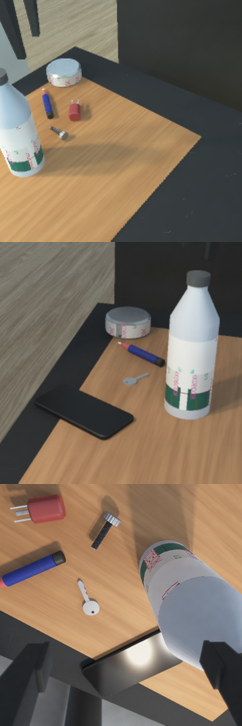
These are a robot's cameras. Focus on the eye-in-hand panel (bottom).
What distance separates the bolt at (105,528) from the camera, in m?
approximately 0.276 meters
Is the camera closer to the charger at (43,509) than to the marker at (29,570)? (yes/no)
yes
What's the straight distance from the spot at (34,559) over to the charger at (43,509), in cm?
approximately 6.8 centimeters
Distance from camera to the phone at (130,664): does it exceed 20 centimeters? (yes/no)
yes
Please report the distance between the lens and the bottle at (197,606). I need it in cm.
approximately 16.7 centimeters
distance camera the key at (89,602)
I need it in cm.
approximately 32.5 centimeters
